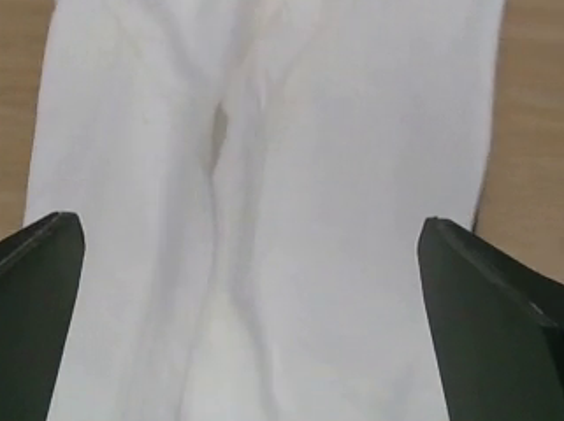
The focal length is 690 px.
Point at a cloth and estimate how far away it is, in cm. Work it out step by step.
Position in the image: (290, 83)
Edge pixels: (38, 124), (481, 175)
Apparent size = sqrt((481 - 38)^2 + (175 - 124)^2) = 446 px
Actual size: about 21.7 cm
Depth = focal length * actual size / apparent size = 690 * 21.7 / 446 = 33.6 cm
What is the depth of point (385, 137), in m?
0.330
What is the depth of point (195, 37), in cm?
34.3
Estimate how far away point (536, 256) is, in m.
0.318
